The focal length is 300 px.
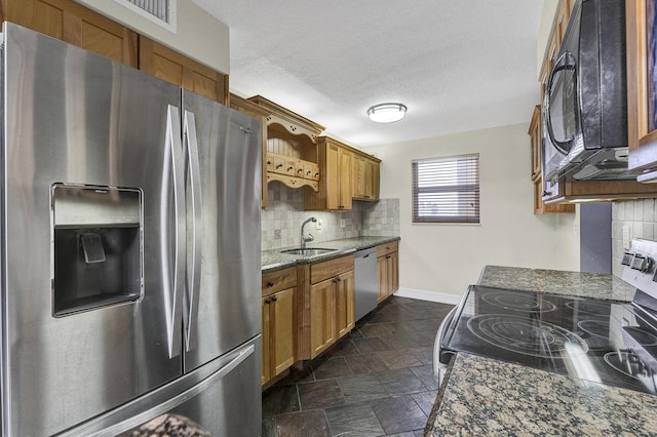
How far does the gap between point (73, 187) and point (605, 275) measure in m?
2.70

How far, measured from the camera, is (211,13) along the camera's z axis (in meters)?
1.68

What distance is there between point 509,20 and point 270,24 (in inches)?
55.4

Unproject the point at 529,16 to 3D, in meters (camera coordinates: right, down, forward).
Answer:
(1.16, -1.17, 1.73)

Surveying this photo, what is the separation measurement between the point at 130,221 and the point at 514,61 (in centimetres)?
264

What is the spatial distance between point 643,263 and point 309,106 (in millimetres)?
2723

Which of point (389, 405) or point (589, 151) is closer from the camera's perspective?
point (589, 151)

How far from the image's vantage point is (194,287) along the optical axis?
3.98 ft

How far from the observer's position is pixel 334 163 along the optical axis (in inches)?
136

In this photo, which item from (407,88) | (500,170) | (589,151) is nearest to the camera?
(589,151)

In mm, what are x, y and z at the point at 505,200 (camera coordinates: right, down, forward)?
(2258, -229, 3805)

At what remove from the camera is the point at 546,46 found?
1566mm

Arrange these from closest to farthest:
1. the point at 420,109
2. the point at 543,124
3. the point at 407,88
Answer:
1. the point at 543,124
2. the point at 407,88
3. the point at 420,109

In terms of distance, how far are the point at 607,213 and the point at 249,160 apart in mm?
2223

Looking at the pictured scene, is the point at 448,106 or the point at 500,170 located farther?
the point at 500,170

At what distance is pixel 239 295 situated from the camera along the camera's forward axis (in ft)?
4.81

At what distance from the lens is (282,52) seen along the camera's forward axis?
206 centimetres

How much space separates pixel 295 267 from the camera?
2.28m

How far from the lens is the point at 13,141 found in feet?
2.56

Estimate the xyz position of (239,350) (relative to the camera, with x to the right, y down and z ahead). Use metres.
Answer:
(-0.44, 0.65, 1.48)

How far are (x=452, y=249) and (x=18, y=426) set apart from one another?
13.8 feet

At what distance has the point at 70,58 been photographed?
88 centimetres

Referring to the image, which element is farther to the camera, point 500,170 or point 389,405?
point 500,170
